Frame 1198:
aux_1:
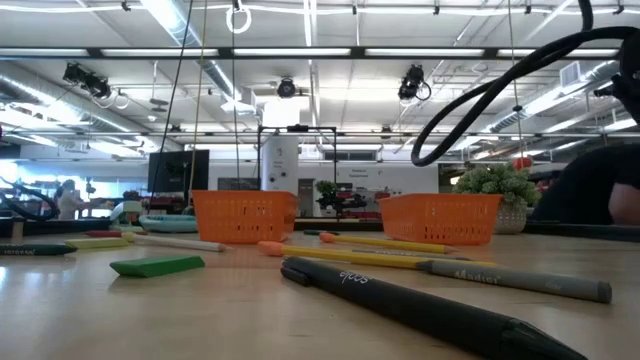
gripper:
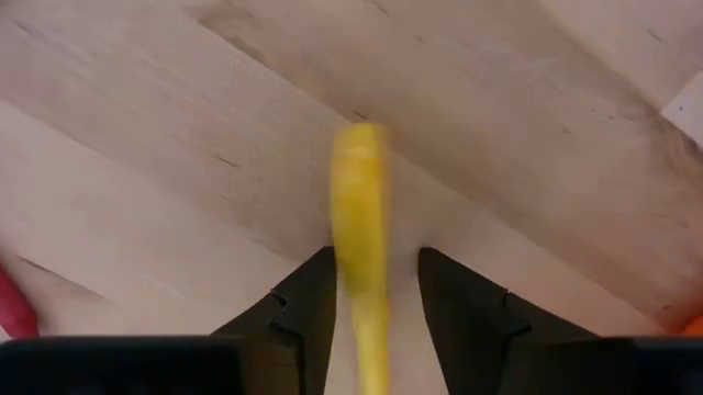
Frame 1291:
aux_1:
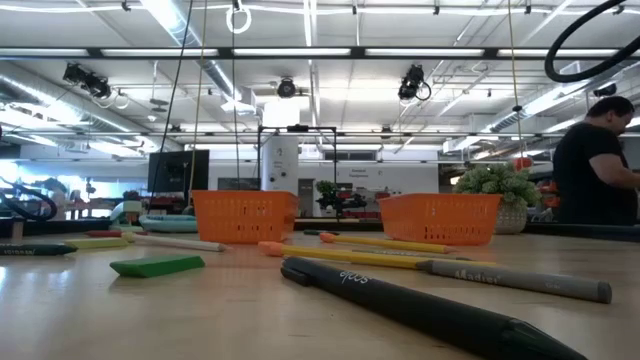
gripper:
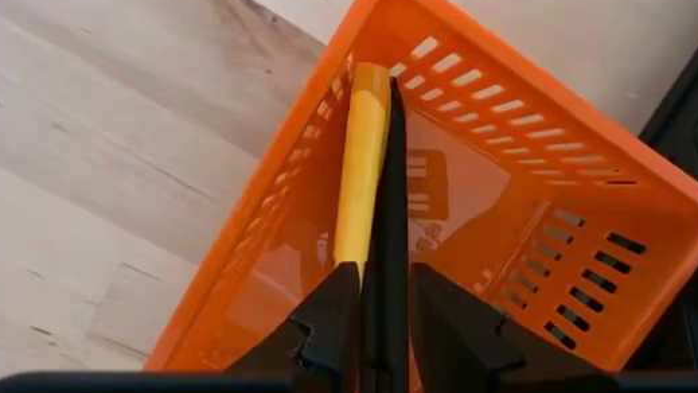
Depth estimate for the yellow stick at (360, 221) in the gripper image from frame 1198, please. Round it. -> 0.09 m
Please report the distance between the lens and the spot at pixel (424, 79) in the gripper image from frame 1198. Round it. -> 0.08 m
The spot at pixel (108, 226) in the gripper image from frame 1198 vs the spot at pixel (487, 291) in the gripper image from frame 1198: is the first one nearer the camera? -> nope
